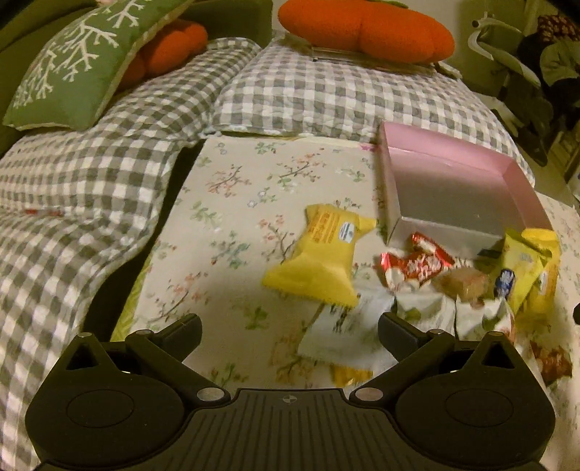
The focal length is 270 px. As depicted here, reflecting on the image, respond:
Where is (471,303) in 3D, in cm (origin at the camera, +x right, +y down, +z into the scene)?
(14.7, 4.4, 18.2)

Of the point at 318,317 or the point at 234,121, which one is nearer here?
the point at 318,317

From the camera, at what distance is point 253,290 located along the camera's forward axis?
0.238 meters

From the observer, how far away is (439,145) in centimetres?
35.3

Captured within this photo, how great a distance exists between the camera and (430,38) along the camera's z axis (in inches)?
12.70

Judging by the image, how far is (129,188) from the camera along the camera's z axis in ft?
0.817

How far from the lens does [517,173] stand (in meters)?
0.313

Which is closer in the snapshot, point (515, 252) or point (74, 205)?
point (515, 252)

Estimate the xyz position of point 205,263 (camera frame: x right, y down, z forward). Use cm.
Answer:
(-8.2, 1.3, 25.0)

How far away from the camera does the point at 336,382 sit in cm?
19.0

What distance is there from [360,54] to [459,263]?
398 mm

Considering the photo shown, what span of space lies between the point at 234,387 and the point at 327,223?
153mm

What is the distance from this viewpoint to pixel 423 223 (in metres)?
0.232

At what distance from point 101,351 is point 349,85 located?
42.4cm

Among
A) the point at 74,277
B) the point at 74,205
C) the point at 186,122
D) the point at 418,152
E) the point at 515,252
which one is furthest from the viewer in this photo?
the point at 418,152

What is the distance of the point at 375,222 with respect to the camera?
10.70 inches

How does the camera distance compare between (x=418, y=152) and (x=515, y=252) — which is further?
(x=418, y=152)

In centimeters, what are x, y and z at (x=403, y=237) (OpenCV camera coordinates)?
(11.2, -1.2, 25.2)

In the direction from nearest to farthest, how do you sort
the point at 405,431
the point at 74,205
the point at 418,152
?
1. the point at 405,431
2. the point at 74,205
3. the point at 418,152

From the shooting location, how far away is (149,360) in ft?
0.235

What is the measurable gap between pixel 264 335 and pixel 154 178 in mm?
197

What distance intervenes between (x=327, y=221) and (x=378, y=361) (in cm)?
12.4

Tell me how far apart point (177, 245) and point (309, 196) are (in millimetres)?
153
